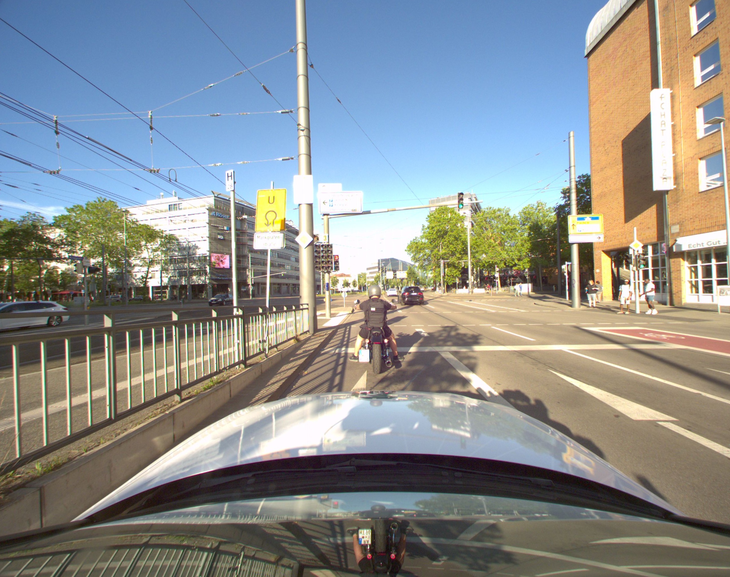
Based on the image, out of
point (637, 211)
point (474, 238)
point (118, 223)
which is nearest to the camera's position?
point (637, 211)

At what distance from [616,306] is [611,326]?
9.36 m

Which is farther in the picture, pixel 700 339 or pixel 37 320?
pixel 37 320

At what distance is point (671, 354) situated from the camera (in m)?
6.01

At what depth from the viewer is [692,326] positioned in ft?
32.1

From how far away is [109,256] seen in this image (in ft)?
158

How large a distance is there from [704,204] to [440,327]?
1639 cm

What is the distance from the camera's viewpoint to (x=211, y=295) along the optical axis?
6503 centimetres

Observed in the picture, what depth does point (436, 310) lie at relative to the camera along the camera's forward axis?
720 inches

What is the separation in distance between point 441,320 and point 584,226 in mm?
13047

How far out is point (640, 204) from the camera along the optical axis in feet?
58.4

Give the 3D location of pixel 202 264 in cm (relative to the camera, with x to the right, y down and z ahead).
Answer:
(-3999, -522, 6508)

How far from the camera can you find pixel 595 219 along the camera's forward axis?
17.9 metres

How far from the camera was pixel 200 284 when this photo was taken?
68021 millimetres

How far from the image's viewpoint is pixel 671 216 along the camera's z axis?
15.9 metres

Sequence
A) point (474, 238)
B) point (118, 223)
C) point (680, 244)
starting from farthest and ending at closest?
point (474, 238) → point (118, 223) → point (680, 244)

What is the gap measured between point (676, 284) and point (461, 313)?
12.5m

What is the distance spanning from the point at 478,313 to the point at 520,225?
5958 cm

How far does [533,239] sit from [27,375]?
5560cm

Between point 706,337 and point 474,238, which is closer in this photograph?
point 706,337

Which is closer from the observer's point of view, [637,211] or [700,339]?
[700,339]

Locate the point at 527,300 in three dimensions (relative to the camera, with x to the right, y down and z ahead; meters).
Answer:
(15.88, 1.32, 27.62)

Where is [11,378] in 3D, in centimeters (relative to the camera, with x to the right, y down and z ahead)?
(-657, 165, 501)
